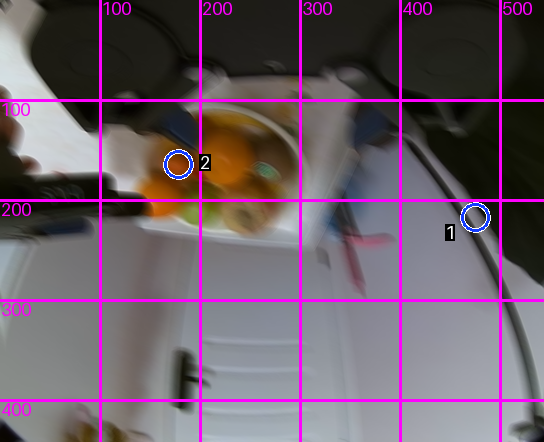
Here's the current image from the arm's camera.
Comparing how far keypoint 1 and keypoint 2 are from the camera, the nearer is keypoint 2.
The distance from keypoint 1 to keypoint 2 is 0.66 m.
